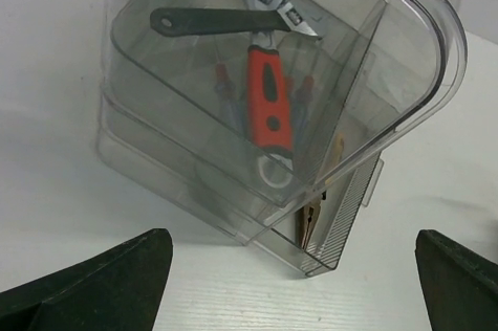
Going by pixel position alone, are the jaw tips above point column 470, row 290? yes
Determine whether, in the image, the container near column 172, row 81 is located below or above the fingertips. above
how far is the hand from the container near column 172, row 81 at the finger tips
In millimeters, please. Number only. 191
